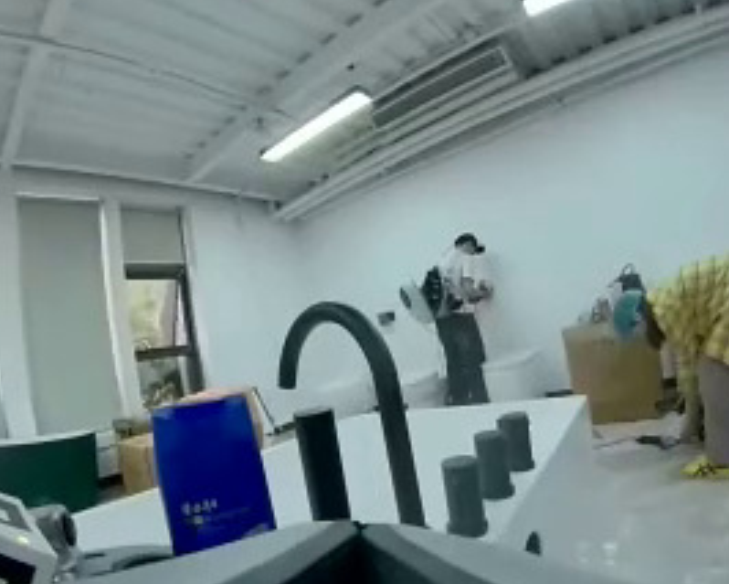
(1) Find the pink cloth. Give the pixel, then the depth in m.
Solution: I can't answer that: there isn't a pink cloth in the photo.
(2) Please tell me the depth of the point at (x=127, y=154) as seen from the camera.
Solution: 3.43 metres, roughly.
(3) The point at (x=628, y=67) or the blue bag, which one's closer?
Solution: The closer one is the blue bag.
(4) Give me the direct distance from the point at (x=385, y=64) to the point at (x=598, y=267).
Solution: approx 2.27 metres
